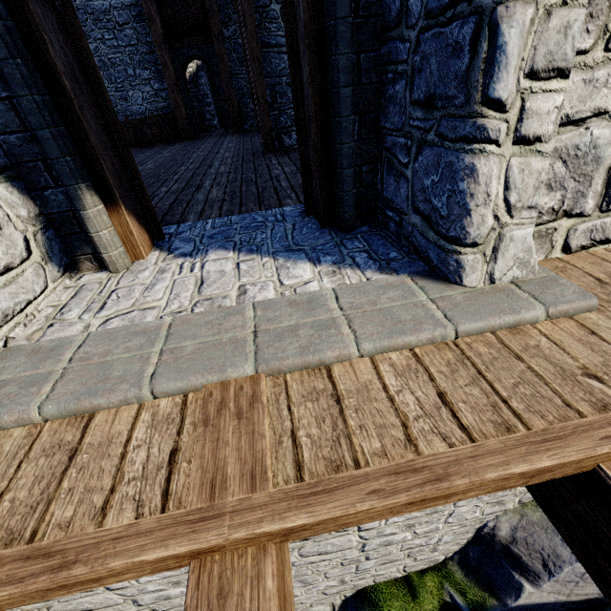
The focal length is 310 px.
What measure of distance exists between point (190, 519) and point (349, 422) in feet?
2.24

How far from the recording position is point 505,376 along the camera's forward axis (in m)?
1.41

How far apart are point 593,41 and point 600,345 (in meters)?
1.48

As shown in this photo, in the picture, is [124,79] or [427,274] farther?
[124,79]

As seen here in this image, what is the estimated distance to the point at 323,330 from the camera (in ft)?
5.60

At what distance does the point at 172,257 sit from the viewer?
9.23ft

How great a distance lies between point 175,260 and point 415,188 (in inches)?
81.8

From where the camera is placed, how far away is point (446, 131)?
5.38 ft

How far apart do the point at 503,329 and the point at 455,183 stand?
0.84m

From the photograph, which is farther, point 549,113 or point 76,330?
point 76,330

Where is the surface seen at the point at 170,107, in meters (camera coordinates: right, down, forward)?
(-5.44, -7.97, 12.30)

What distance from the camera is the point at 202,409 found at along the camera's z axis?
4.64 ft

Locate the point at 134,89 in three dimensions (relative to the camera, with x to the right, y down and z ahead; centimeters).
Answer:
(-662, -836, 1180)

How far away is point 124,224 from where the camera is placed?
2.66 metres

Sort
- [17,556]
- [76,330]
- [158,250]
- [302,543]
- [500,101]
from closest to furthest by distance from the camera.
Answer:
[17,556], [500,101], [76,330], [158,250], [302,543]

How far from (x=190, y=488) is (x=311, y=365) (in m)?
0.74

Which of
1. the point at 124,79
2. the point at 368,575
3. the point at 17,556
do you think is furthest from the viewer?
the point at 124,79

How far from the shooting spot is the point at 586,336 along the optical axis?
1554mm

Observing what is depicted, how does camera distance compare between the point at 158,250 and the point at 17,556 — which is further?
the point at 158,250

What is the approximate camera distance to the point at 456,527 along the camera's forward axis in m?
5.03

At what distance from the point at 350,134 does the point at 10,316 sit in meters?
2.69

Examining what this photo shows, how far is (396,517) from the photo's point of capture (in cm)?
440

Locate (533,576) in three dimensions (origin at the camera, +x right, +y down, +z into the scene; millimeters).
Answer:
(3683, 4378, 4941)
